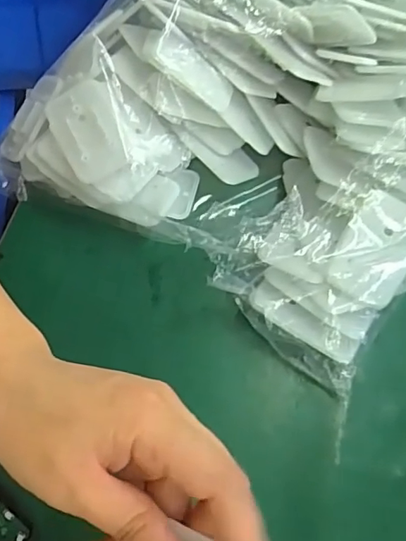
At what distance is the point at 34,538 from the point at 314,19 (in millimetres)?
376

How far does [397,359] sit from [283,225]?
108mm

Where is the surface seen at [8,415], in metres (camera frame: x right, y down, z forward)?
(-0.077, 0.057, 0.195)

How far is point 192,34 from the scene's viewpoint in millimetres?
374

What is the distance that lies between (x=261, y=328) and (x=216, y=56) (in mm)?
197

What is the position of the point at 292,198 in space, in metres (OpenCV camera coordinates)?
(0.051, -0.044, 0.333)

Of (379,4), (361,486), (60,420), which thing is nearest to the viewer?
(60,420)

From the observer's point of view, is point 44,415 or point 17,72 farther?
point 17,72

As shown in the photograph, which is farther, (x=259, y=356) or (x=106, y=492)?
(x=259, y=356)

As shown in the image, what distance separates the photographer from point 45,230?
14.27 inches

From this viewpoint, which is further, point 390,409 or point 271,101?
point 271,101

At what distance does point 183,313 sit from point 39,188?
137 mm

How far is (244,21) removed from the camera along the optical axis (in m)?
0.37

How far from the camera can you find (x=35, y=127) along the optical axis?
355mm

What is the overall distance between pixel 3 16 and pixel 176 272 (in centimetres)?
31.6

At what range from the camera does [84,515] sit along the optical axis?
19.8 centimetres

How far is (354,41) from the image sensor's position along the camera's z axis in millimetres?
390

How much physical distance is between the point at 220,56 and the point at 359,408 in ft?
0.83

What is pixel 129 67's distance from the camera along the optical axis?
0.37 m

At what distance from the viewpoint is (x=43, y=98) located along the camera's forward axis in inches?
14.39

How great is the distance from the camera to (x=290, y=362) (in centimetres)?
33.9

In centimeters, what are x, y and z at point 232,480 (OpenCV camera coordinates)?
(0.9, 7.4, 19.1)

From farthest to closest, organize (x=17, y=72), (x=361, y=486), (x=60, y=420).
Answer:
(x=17, y=72), (x=361, y=486), (x=60, y=420)
